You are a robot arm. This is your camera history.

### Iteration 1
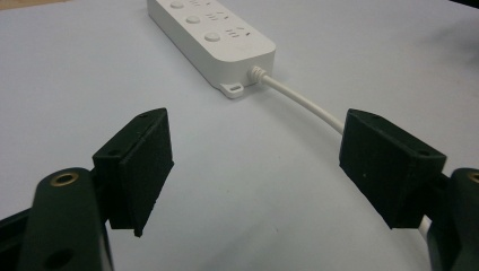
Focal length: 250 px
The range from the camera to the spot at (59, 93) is 211mm.
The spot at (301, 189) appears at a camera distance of 165mm.

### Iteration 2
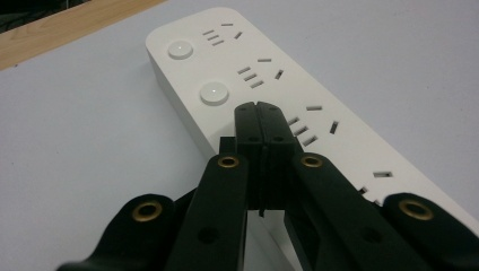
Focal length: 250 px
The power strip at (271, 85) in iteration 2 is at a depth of 131mm.
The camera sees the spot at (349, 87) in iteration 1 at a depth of 252mm.
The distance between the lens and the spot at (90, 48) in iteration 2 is 205mm.
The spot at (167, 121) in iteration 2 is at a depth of 160mm.
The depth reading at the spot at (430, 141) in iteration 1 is 206mm.
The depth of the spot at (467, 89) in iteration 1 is 267mm.
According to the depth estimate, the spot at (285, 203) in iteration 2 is 83mm from the camera.
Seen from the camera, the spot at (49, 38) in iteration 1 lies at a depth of 272mm.
